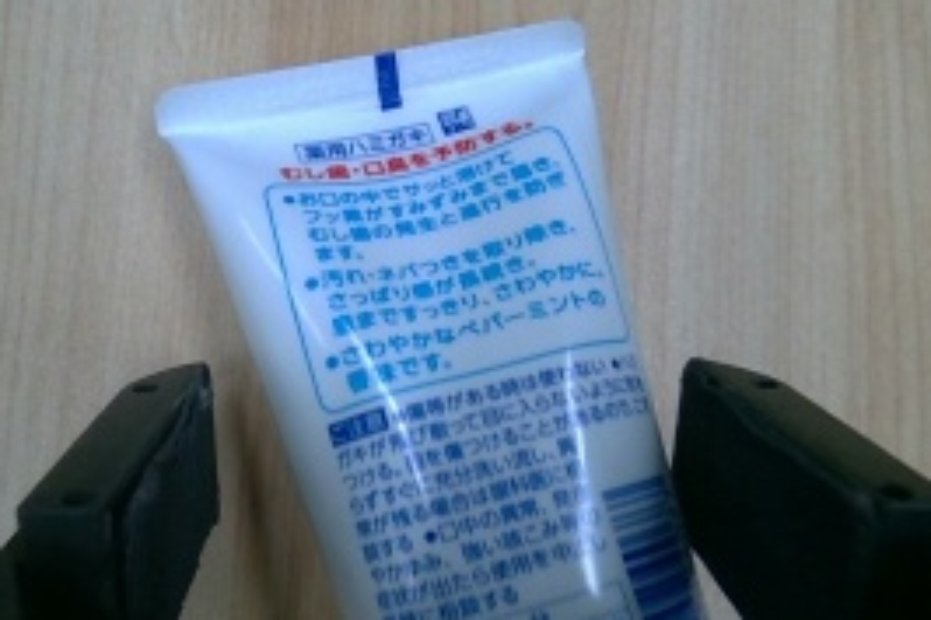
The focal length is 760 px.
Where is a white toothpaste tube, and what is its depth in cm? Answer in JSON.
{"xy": [393, 173], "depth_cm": 9.9}
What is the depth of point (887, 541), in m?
0.062
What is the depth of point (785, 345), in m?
0.119
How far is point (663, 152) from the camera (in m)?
0.119
